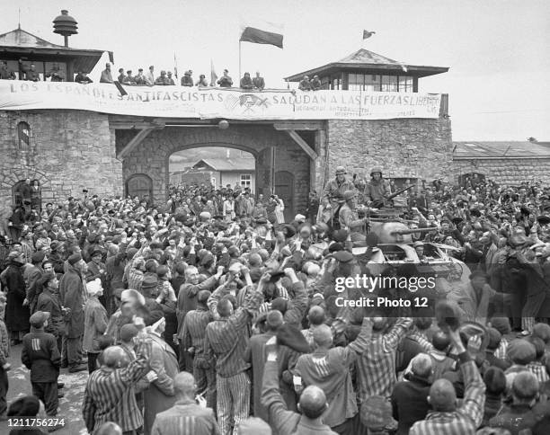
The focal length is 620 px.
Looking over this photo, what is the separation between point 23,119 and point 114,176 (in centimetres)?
370

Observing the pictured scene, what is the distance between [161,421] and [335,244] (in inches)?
180

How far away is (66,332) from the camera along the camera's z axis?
9992 mm

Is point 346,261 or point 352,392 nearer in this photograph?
point 352,392

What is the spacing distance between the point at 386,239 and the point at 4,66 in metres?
16.2

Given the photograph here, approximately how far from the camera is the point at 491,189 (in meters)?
24.6

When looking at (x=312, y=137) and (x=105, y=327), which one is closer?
(x=105, y=327)

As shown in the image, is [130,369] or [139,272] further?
[139,272]

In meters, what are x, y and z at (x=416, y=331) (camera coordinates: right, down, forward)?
(1.52, 1.22, 6.63)

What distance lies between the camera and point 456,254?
40.2 ft

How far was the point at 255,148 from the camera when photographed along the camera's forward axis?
2689 cm

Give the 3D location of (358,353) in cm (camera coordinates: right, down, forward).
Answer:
(77, 126, 572)

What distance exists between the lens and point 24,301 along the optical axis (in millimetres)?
10781

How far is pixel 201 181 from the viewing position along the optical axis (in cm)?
5016

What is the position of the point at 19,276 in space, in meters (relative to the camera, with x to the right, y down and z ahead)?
(-4.68, 1.08, 11.32)

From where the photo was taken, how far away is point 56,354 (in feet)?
26.0

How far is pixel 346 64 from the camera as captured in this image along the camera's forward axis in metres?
26.2

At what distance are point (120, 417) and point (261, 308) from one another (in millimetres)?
1859

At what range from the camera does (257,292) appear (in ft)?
21.4

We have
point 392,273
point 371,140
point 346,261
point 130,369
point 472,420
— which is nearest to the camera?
point 472,420

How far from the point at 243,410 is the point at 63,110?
58.0 feet

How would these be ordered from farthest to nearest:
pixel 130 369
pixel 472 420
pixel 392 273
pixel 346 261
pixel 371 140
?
pixel 371 140 > pixel 392 273 > pixel 346 261 > pixel 130 369 > pixel 472 420

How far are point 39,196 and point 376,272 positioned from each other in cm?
1597
